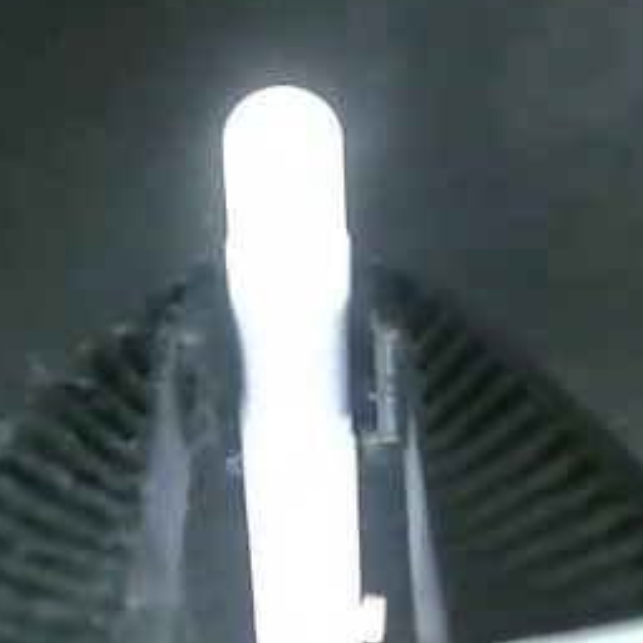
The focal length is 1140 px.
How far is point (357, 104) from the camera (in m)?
0.135
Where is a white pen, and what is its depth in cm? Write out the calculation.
Pixel: (282, 197)
Edge pixels: (243, 434), (351, 425)
Size in the image = √((351 − 243)² + (434 − 425)²) = 108 px
Real size ≈ 1.2 cm
Depth = focal length × real size ÷ size in the image = 1140 × 1.2 ÷ 108 = 12.7 cm
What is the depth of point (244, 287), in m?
0.122
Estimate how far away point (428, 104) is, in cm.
13.5
